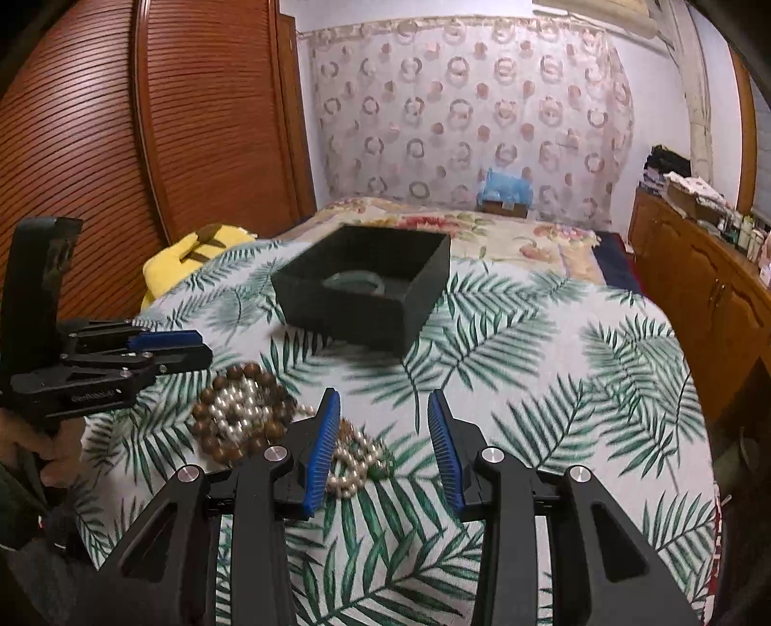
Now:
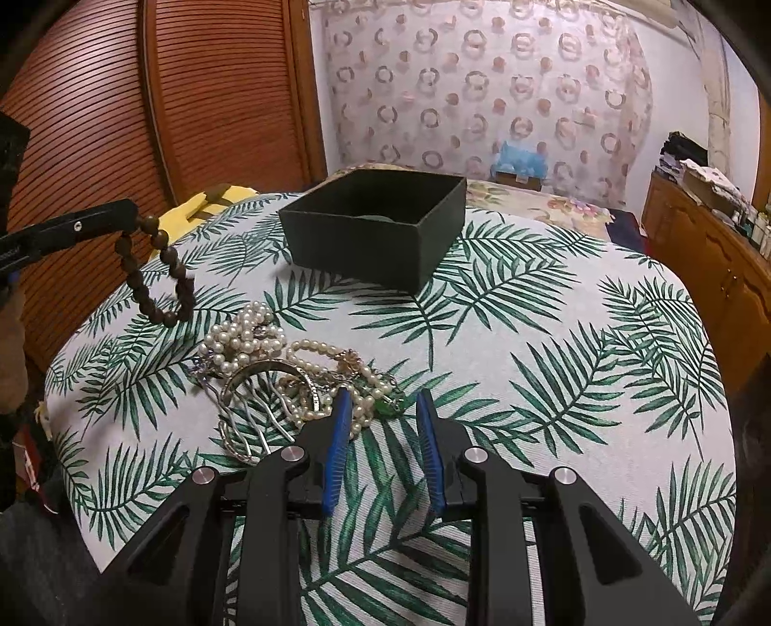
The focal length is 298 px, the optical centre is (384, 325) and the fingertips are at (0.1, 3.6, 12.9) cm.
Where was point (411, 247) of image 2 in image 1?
[397, 317]
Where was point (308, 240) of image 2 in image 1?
[300, 306]
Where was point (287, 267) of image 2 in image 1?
[281, 327]
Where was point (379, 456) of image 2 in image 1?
[373, 512]
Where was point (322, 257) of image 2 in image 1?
[314, 321]
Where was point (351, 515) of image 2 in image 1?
[351, 562]
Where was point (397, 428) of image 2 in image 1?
[388, 487]
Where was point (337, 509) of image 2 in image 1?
[339, 557]
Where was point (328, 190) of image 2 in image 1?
[317, 249]
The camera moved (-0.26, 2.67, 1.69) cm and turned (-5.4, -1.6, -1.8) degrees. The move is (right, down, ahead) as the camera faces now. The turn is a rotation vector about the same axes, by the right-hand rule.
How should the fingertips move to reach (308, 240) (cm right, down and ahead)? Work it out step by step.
Match in image 1: (300, 306)
Lens distortion: too large to triangulate
Depth ~ 23.4 cm
Right of the camera ~ -6.3 cm
Down from the camera ~ -7.0 cm
Offset = (right, down, depth) - fingertips = (-6.3, -7.0, 23.4) - (0.1, 3.6, 12.9) = (-6.4, -10.6, 10.5) cm
If I closed now, would that point be between the fingertips? no
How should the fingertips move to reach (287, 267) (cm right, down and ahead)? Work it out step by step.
Match in image 1: (281, 327)
Lens distortion: too large to triangulate
Depth ~ 26.8 cm
Right of the camera ~ -9.1 cm
Down from the camera ~ -5.5 cm
Offset = (right, down, depth) - fingertips = (-9.1, -5.5, 26.8) - (0.1, 3.6, 12.9) = (-9.2, -9.1, 13.9) cm
If I closed now, would that point be between the fingertips? no
